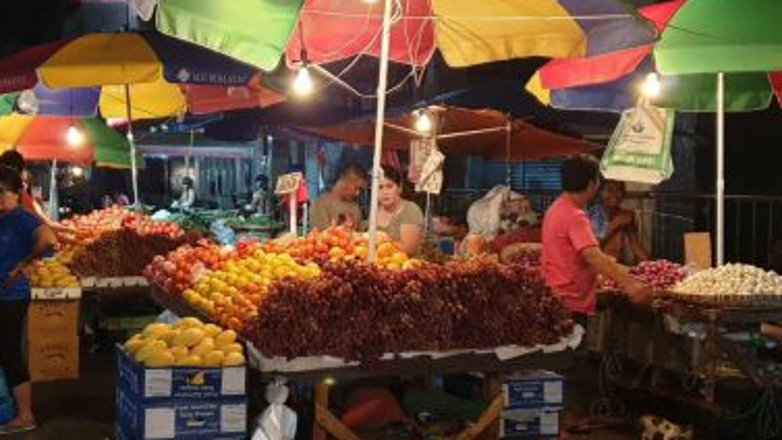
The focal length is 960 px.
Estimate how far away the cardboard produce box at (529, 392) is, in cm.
535.2
